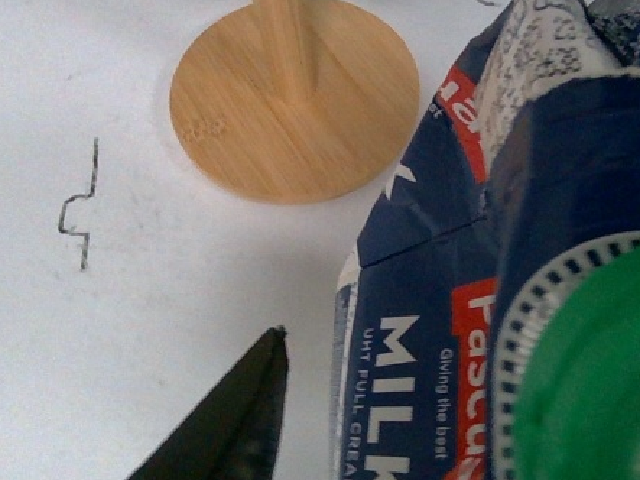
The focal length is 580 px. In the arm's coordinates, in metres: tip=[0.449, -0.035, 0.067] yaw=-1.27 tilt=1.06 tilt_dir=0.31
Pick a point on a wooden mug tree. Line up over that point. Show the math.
Wooden mug tree: at (295, 94)
Going straight down, the gripper lands at: (403, 373)
Error right in the image ≈ -0.044 m
Error up in the image ≈ 0.160 m
Image right, in the arm's axes = (cos(yaw), sin(yaw)) = (cos(-1.27), sin(-1.27)) = (0.296, -0.955)
Image up, in the arm's axes = (-sin(yaw), cos(yaw)) = (0.955, 0.296)
Move = error right × image right + error up × image up = -0.044 × (0.296, -0.955) + 0.160 × (0.955, 0.296) = (0.140, 0.089) m
Goal = tip + move = (0.449, -0.035) + (0.140, 0.089) = (0.589, 0.054) m
Distance to move = √(0.140² + 0.089²) = 0.166 m
Lined up to begin with (within 0.02 m)? 0.166 ≥ 0.02, so no
